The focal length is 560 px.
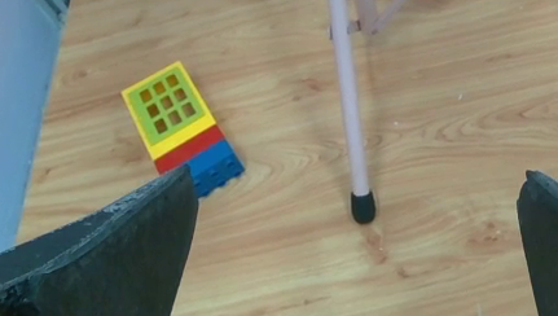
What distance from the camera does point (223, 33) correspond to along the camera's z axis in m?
0.620

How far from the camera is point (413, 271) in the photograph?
0.423 metres

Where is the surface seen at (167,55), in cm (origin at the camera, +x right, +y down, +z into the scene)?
(-11.9, -11.3, 62.7)

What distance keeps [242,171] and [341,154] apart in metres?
0.090

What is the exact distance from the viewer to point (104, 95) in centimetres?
62.1

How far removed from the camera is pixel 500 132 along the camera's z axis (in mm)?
460

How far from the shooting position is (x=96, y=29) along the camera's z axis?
685 mm

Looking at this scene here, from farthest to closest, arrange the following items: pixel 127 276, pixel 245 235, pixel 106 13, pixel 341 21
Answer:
pixel 106 13 > pixel 245 235 > pixel 341 21 > pixel 127 276

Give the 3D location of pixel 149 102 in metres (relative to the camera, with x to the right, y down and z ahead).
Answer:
(-0.120, -0.053, 0.549)

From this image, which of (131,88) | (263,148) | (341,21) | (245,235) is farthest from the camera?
(131,88)

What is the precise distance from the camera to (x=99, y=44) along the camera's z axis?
66.8cm

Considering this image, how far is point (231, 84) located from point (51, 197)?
19.9 cm

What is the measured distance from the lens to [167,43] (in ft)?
2.087

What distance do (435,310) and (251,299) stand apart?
0.142 metres

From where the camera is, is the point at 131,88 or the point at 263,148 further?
the point at 131,88

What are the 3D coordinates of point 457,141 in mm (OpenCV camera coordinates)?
(154, -14, 468)

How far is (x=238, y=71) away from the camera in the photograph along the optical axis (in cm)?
58.4

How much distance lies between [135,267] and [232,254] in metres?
0.367

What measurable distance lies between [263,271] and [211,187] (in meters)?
0.094

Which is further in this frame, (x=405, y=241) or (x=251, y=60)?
(x=251, y=60)

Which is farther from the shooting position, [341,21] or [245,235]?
[245,235]

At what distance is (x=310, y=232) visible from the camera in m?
0.467

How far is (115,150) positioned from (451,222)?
1.082 feet
